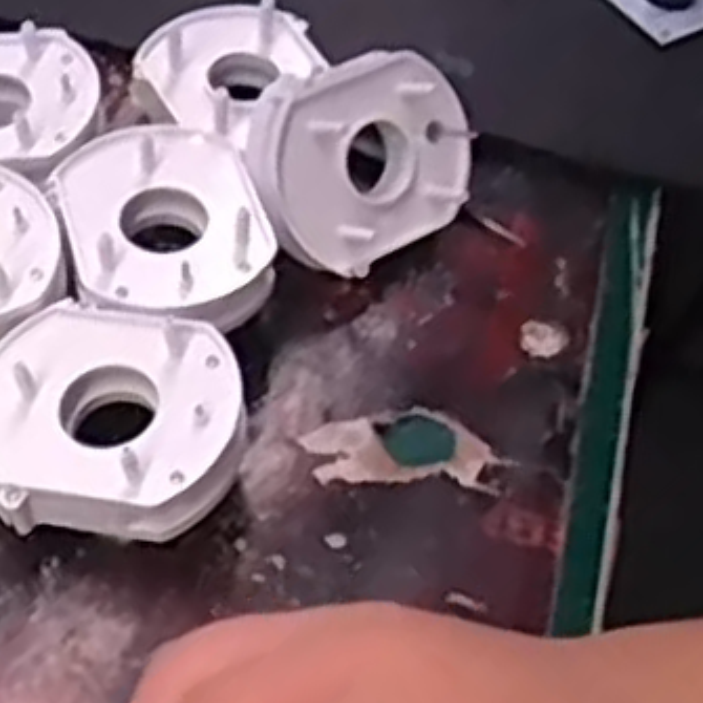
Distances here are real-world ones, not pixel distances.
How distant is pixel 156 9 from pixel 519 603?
267 mm

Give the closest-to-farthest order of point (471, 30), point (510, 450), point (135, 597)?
point (135, 597), point (510, 450), point (471, 30)

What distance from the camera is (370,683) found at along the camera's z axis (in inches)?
9.99

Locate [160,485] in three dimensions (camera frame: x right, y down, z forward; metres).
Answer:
(-0.047, 0.033, 0.329)

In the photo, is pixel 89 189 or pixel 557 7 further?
pixel 557 7

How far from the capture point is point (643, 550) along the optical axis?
3.758 ft

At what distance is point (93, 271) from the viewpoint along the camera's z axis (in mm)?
368

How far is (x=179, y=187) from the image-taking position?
15.42 inches

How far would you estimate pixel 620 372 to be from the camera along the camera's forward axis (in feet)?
1.338

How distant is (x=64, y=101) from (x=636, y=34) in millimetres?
223

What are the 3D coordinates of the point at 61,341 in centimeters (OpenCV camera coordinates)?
(-7.8, -0.3, 35.4)

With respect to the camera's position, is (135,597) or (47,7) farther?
(47,7)

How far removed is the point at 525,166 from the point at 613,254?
4.5cm

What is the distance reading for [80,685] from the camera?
13.19 inches

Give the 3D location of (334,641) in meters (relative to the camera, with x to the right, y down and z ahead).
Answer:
(-0.003, 0.056, 0.264)

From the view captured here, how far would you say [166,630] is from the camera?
1.135 ft

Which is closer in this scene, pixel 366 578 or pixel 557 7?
pixel 366 578

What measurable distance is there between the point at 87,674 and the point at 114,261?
11.1 centimetres

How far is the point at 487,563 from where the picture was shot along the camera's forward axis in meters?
0.367

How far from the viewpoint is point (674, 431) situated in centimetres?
115.6

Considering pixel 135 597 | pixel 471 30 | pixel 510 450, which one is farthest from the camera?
pixel 471 30

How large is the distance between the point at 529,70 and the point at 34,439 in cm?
25.1

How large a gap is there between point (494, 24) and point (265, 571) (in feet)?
0.790
